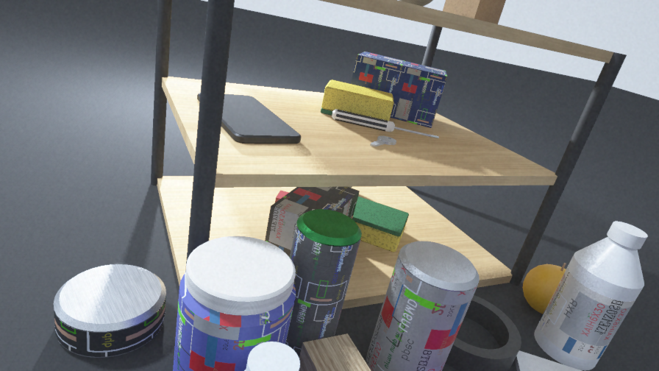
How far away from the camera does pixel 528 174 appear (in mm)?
494

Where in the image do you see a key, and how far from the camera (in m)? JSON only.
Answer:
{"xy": [383, 141], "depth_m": 0.487}

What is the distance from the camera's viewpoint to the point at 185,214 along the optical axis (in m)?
0.543

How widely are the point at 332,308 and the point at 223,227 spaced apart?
234mm

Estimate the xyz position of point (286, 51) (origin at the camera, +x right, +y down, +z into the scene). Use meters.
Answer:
(-0.221, -0.689, 2.199)

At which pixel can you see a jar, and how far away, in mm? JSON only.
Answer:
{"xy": [232, 303], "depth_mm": 268}

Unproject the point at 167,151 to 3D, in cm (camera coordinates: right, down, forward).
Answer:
(-28.0, -5.9, 74.0)

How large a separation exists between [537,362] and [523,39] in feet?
1.043

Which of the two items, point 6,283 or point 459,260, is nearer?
point 459,260

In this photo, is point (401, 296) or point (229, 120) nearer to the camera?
point (401, 296)

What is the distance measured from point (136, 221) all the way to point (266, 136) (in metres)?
0.234

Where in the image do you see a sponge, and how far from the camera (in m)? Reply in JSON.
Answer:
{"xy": [357, 100], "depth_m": 0.545}

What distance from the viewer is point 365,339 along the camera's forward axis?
42.2cm

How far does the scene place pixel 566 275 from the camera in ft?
1.463

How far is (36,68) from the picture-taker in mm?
1030

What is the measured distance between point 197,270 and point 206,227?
5.7cm

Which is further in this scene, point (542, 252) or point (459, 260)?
point (542, 252)

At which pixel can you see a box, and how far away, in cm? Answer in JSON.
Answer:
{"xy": [403, 85], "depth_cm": 59.3}

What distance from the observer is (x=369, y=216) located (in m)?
0.576

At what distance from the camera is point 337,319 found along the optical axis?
1.204 ft

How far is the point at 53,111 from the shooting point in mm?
799
